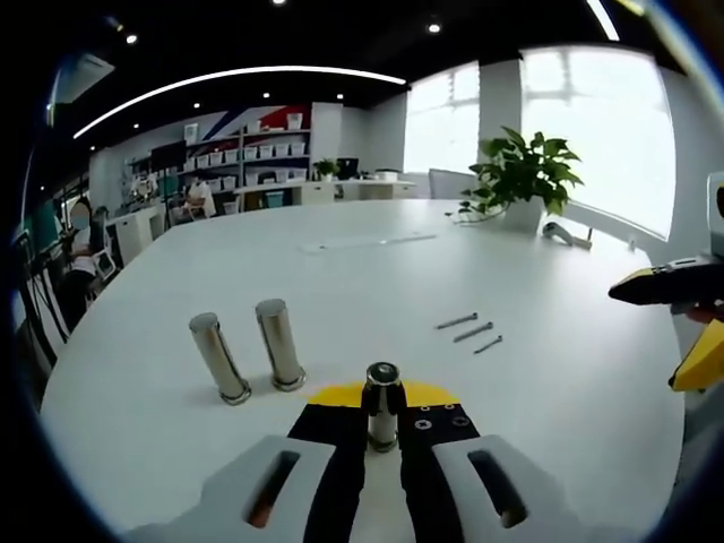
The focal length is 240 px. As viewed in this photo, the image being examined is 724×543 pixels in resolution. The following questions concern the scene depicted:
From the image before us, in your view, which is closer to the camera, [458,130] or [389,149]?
[458,130]

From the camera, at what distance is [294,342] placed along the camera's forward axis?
198mm

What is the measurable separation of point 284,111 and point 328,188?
128.30 inches

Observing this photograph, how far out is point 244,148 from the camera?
146.71 inches

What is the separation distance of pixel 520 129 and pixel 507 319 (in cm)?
280.7

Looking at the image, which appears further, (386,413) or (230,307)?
(230,307)

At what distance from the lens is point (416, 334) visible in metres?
0.217

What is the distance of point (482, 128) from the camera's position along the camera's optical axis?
2404mm

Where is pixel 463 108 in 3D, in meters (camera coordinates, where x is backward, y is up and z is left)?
(-2.667, 2.437, -1.222)

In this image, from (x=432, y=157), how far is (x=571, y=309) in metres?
3.808

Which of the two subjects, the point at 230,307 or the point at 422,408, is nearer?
the point at 422,408

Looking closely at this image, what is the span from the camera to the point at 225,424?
11.2cm

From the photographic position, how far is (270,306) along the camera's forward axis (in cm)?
13.3

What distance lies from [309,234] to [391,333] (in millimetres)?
370

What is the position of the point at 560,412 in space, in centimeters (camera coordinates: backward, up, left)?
(-12.1, -10.3, -13.8)

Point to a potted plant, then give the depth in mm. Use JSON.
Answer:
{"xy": [523, 174], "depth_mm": 602}

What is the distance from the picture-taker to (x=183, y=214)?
2.745m

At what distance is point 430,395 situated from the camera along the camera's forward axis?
90 millimetres
